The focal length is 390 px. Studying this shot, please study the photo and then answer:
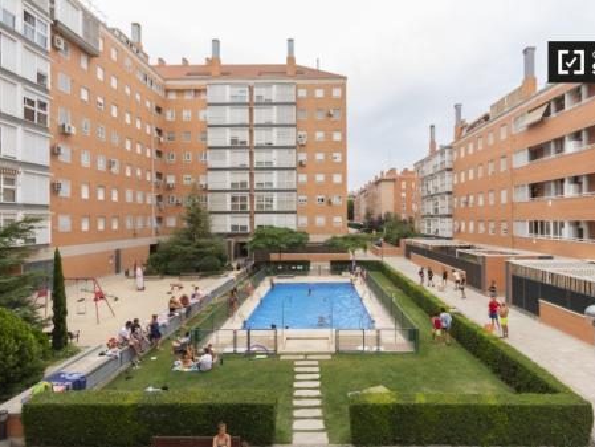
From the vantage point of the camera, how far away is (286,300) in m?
31.0

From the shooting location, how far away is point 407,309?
24.4 m

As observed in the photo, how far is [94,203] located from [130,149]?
948 centimetres

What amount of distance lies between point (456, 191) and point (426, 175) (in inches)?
548

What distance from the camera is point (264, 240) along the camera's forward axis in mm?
44025

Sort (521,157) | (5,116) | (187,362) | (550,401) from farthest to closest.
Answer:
(521,157) → (5,116) → (187,362) → (550,401)

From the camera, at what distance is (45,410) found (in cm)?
966

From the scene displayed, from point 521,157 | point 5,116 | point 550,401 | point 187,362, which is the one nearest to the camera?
point 550,401

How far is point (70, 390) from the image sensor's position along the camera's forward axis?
10975 mm

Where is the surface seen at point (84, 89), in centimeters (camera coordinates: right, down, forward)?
(-1950, -1227, 3678)

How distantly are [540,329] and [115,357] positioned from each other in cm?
1859

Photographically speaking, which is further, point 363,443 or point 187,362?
point 187,362

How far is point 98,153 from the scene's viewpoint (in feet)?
128

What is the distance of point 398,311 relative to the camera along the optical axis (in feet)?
61.2

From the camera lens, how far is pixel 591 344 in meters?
15.6

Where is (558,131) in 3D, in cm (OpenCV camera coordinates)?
(1860, -651, 2718)

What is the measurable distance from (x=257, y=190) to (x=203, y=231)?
1179 centimetres

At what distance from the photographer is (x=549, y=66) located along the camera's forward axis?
5.23m

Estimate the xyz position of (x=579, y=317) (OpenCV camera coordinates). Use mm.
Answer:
(12281, 4089, 16567)

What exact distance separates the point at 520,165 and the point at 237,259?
1367 inches

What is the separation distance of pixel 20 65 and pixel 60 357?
2047cm

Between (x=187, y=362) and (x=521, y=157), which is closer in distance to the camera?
(x=187, y=362)

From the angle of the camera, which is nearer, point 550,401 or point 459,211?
point 550,401
